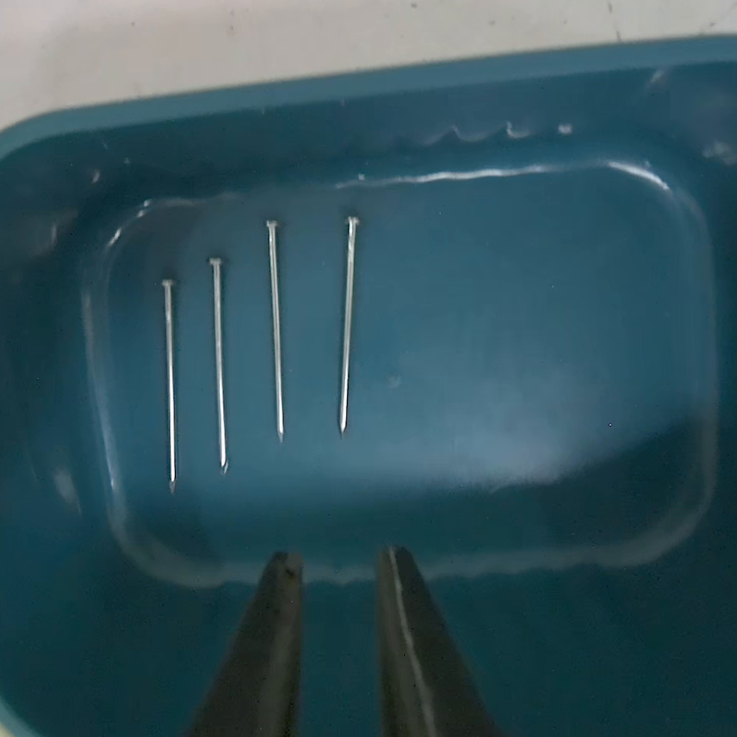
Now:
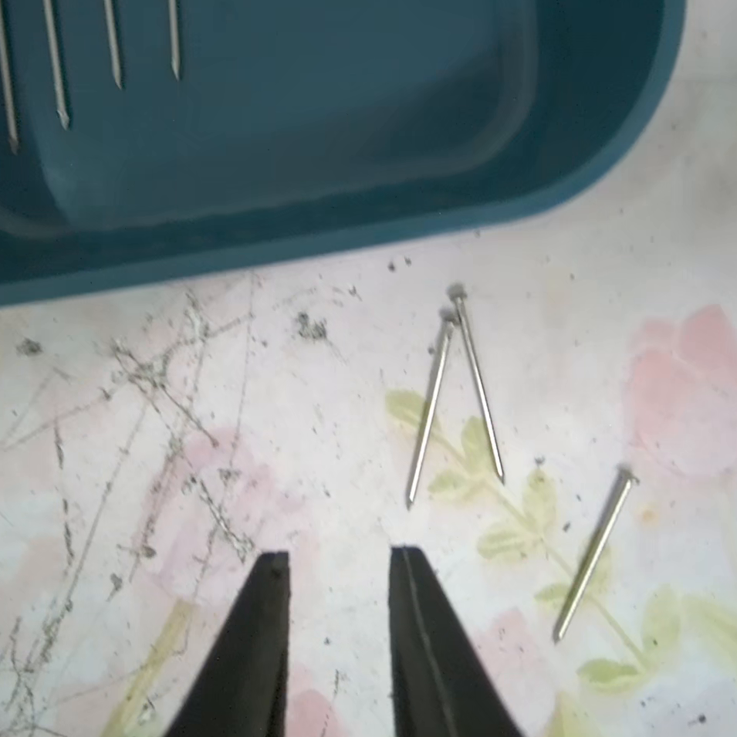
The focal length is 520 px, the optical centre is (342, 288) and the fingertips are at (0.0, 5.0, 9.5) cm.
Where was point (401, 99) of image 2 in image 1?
[567, 476]
